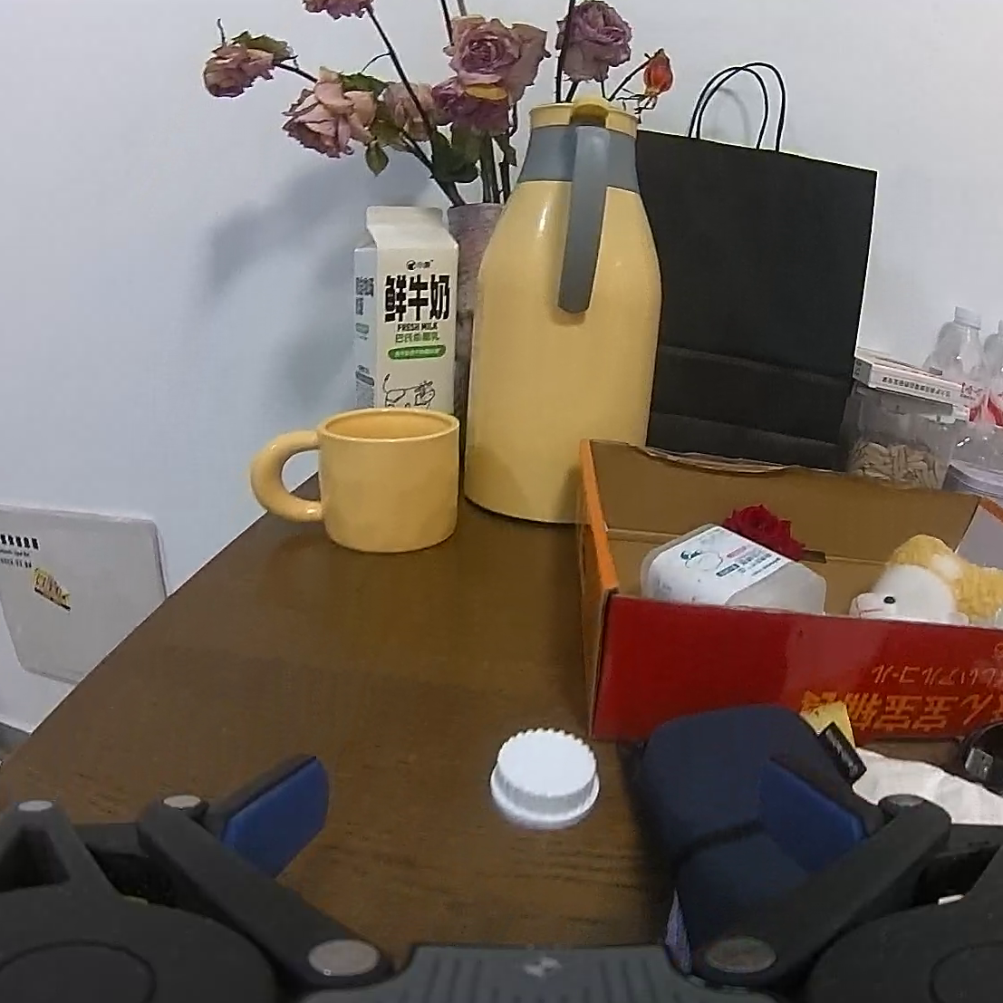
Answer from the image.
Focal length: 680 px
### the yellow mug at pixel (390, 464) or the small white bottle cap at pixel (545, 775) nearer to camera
the small white bottle cap

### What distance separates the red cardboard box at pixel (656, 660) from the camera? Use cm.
26 cm

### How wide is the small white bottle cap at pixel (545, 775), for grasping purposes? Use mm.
39 mm

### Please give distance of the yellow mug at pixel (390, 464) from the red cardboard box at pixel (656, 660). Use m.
0.23 m

